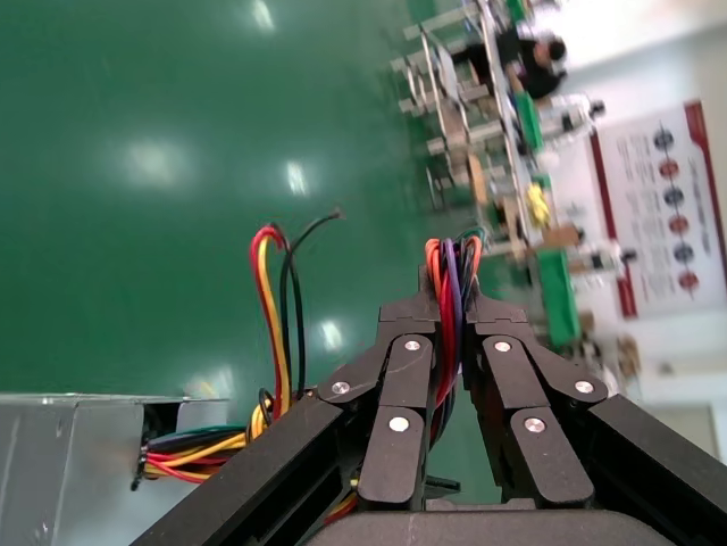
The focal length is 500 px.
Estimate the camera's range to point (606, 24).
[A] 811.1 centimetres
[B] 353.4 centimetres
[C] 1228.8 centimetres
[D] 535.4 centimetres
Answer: D
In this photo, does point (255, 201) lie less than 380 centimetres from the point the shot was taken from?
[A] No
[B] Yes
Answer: B
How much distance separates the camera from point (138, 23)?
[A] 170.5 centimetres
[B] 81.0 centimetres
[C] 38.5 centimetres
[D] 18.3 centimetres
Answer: A
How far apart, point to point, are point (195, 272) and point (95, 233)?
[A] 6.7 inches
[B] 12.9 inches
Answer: B
